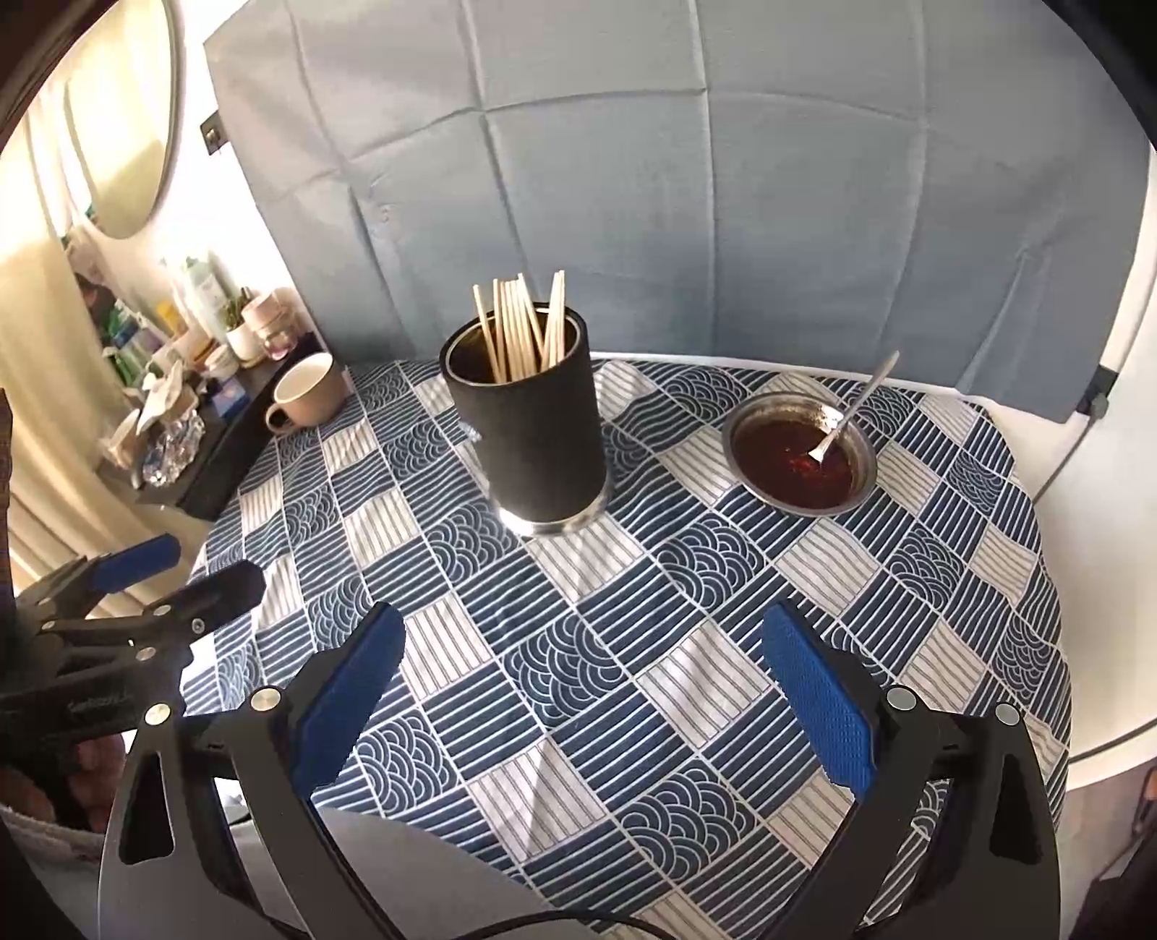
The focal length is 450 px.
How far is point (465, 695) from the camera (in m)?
0.301
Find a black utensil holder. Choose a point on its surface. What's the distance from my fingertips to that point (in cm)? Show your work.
Where the fingertips would meet: pixel (581, 602), depth ≈ 12.9 cm
Black utensil holder: pixel (536, 432), depth ≈ 29.9 cm
Ahead = object depth − fingertip depth = 29.9 − 12.9 = 17.0 cm
Right of the fingertips ≈ -2.9 cm
Down from the fingertips ≈ -6.8 cm
Total distance = √(ahead² + right² + down²) = √(17.0² + (-2.9)² + (-6.8)²) = 18.5 cm
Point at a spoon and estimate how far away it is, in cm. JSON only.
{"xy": [886, 366], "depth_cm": 36.0}
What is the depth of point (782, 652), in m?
0.099
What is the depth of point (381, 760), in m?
0.270
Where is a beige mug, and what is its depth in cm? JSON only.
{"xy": [311, 392], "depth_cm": 48.9}
